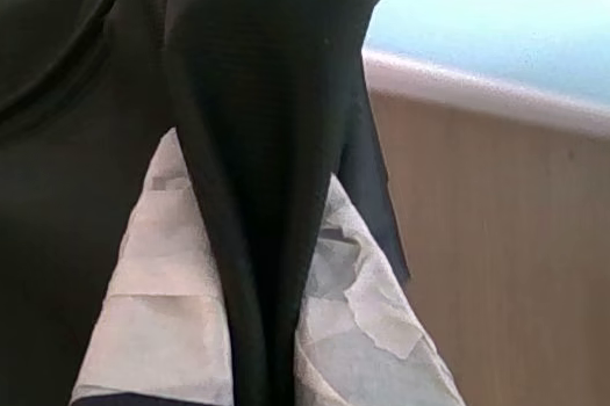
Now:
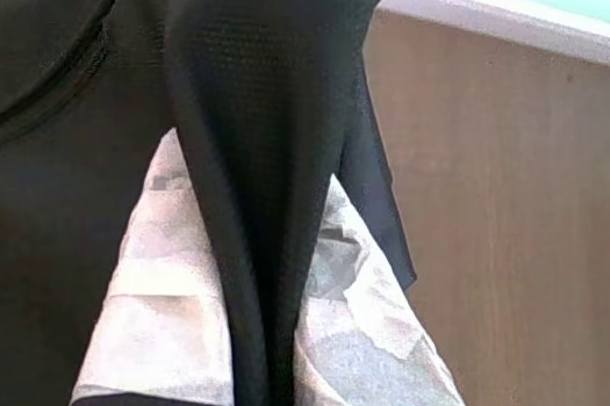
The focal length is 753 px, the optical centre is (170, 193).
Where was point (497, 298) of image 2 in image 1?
[499, 381]
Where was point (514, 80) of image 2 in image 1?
[514, 156]
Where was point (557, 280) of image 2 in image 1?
[559, 359]
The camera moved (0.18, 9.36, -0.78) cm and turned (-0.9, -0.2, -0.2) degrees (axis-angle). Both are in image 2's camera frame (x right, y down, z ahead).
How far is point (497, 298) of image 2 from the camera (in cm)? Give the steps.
Match in image 1: (499, 381)
Lens distortion: small
With the camera's turn undone = (499, 381) rotated by (0.9, 0.2, 0.2) degrees = (500, 370)
Parallax in y = 370 - 298 = 72 px
Pixels from centre = 370 - 193 = 177 px
Depth = (focal length * move down - pixels from centre * move ahead) / parallax = (753 * 9.36 - 177 * (-0.78)) / 72 = (7048.08 - (-138.06)) / 72 = 7186.14 / 72 = 99.8 cm
